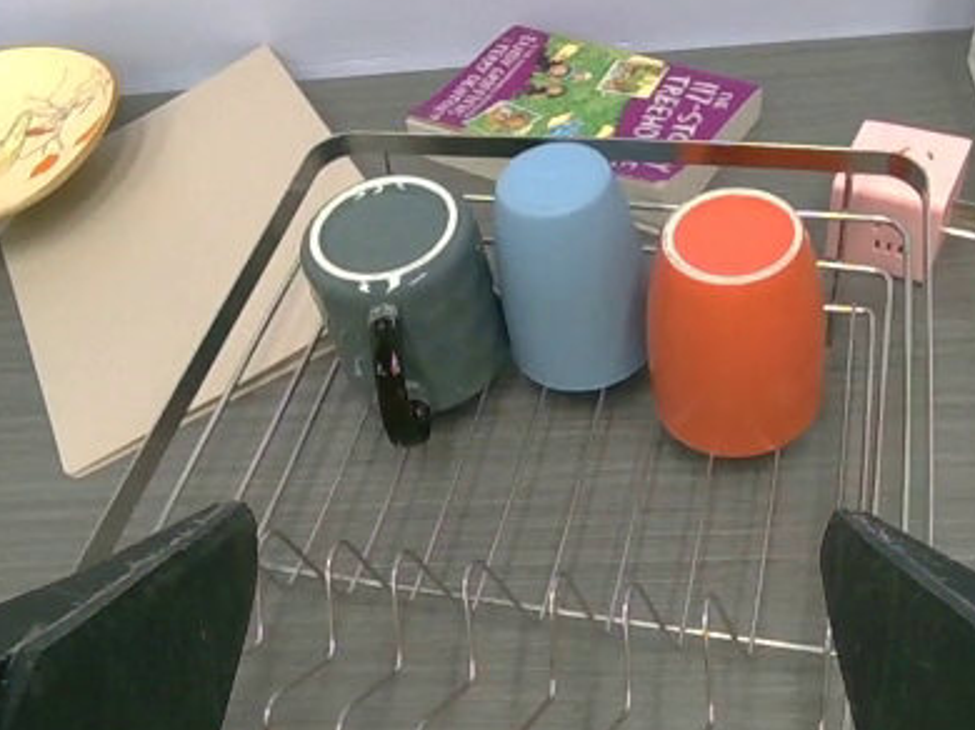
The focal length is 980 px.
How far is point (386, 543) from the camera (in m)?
0.49
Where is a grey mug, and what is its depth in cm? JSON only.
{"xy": [391, 251], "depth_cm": 44.4}
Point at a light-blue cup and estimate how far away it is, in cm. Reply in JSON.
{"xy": [568, 258], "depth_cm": 43.6}
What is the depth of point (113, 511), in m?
0.39
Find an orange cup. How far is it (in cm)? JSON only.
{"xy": [736, 288], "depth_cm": 38.7}
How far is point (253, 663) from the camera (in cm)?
45.6
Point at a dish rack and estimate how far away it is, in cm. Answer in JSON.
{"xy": [541, 626], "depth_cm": 44.8}
